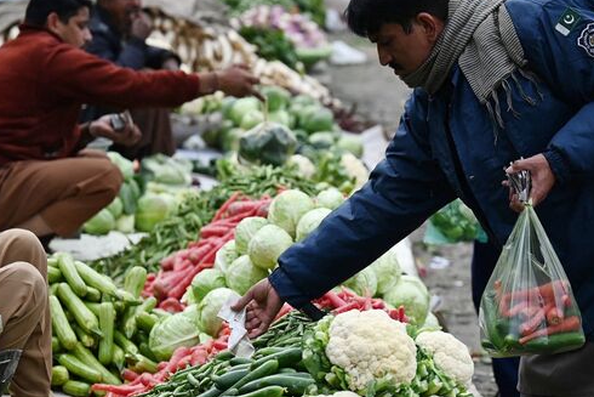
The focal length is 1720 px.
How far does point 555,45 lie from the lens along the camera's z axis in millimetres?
4236

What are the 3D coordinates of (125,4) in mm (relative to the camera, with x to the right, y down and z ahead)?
(-865, -981, 8832)

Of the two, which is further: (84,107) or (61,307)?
(84,107)

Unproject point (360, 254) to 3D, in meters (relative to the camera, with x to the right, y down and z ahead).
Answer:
(0.17, 0.15, 4.53)

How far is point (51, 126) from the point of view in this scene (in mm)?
7269

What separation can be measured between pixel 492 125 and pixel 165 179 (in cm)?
479

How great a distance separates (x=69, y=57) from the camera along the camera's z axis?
6905mm

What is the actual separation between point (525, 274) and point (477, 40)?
60 centimetres

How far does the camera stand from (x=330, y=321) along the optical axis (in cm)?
449

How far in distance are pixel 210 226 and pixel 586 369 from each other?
3.11m

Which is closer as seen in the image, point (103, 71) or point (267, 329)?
point (267, 329)

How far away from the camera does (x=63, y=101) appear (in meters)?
7.20

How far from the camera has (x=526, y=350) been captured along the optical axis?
4.14m

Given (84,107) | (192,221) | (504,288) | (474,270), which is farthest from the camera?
(84,107)

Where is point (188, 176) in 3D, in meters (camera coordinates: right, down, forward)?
(-0.57, -0.11, 9.13)

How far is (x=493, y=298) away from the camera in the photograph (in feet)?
13.6

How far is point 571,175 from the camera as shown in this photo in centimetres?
409

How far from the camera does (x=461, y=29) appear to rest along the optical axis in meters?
4.25

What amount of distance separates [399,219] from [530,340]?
0.56 metres

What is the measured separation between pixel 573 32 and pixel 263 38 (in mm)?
8807

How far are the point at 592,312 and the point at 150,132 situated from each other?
516 cm

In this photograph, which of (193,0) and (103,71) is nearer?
(103,71)

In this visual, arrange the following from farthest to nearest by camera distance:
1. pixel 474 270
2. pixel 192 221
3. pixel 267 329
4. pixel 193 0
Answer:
pixel 193 0 → pixel 192 221 → pixel 474 270 → pixel 267 329
